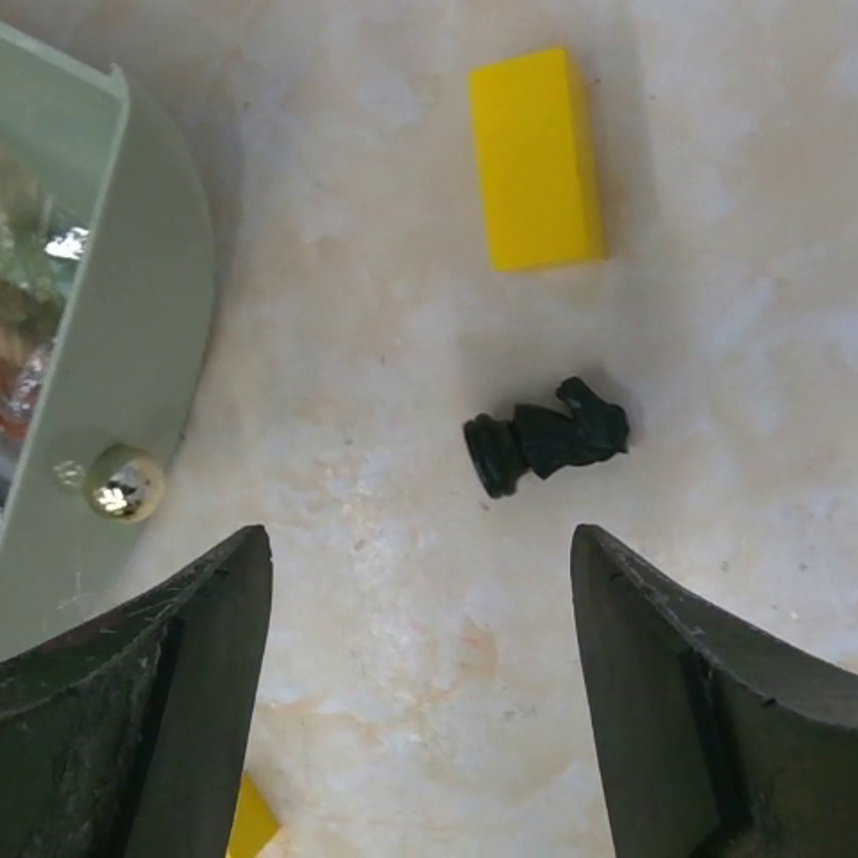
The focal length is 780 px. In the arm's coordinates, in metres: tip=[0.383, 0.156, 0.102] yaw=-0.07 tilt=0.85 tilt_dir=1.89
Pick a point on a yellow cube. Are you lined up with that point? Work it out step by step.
Yellow cube: at (538, 186)
Spot straight below the gripper: (526, 487)
Error right in the picture ~ 0.007 m
Error up in the picture ~ 0.077 m
Picture right, in the arm's axes = (cos(yaw), sin(yaw)) = (cos(-0.07), sin(-0.07)) = (0.998, -0.070)
Picture up, in the arm's axes = (-sin(yaw), cos(yaw)) = (0.070, 0.998)
Move = error right * picture right + error up * picture up = 0.007 * (0.998, -0.070) + 0.077 * (0.070, 0.998) = (0.012, 0.076) m
New position = tip + move = (0.383, 0.156) + (0.012, 0.076) = (0.395, 0.232) m
Length of the move = sqrt(0.012**2 + 0.076**2) = 0.077 m
Lined up (within 0.02 m)? 0.077 >= 0.02, so no
